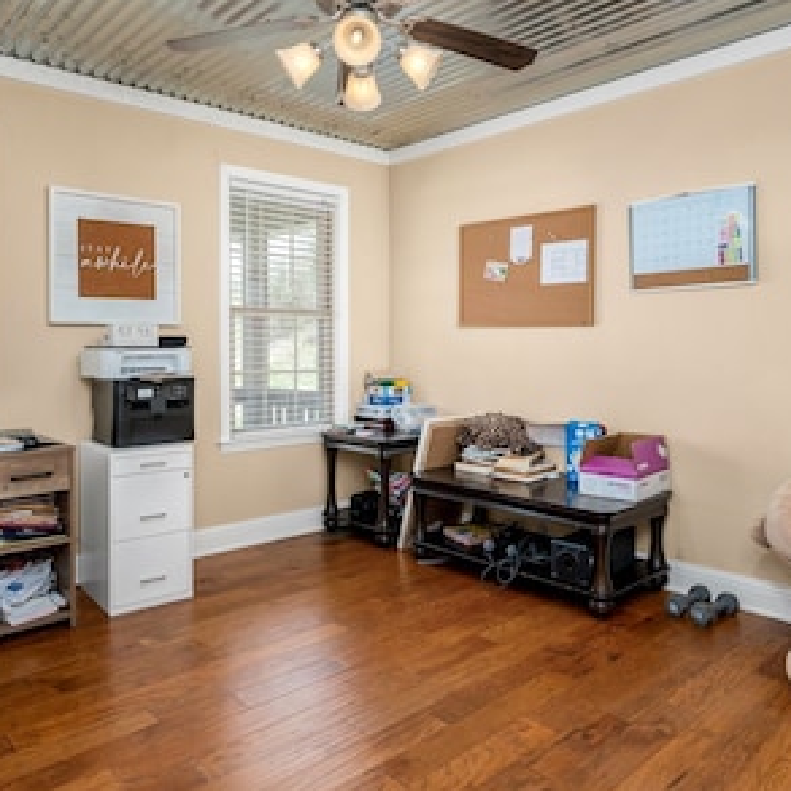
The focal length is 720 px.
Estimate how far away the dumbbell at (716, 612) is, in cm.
317.6
